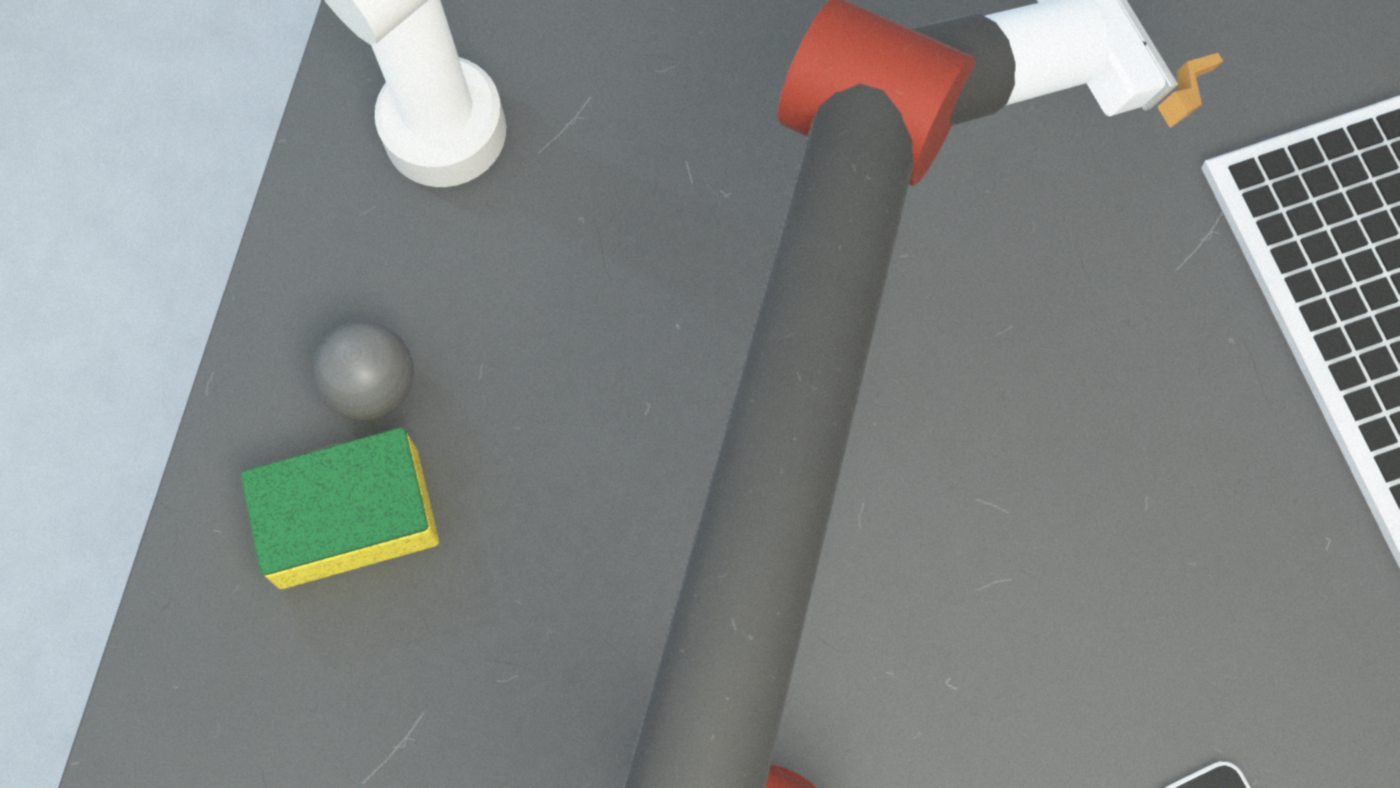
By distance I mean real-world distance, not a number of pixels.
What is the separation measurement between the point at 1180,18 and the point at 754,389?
50.4 cm

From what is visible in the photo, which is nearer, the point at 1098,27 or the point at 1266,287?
the point at 1098,27

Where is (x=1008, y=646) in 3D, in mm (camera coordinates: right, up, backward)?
(169, -138, -972)

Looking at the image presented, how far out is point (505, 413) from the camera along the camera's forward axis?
3.374 ft

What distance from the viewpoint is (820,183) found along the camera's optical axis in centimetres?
80.3

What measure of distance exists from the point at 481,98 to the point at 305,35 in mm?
1166

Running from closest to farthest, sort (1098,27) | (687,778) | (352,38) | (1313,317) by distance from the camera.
(687,778) < (1098,27) < (1313,317) < (352,38)

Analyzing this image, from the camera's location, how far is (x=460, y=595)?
99.3 cm

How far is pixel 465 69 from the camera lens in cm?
106.6

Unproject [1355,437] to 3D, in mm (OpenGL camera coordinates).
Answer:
(365, -24, -990)

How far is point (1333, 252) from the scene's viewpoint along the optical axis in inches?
40.33

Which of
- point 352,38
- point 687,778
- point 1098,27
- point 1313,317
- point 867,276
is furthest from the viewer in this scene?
point 352,38

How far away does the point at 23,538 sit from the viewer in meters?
1.94

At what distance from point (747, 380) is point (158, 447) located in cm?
137.0

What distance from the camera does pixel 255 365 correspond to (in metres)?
1.04

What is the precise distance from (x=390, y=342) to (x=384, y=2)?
0.647 ft

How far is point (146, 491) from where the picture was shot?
77.00 inches

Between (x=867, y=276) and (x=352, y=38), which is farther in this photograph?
(x=352, y=38)

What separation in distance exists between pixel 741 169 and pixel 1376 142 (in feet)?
1.23

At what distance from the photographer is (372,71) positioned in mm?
1108

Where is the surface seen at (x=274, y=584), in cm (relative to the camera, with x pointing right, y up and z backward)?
(-23.6, -10.6, -98.7)

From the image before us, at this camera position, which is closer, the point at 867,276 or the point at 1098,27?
the point at 867,276

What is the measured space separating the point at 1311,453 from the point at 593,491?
406 mm
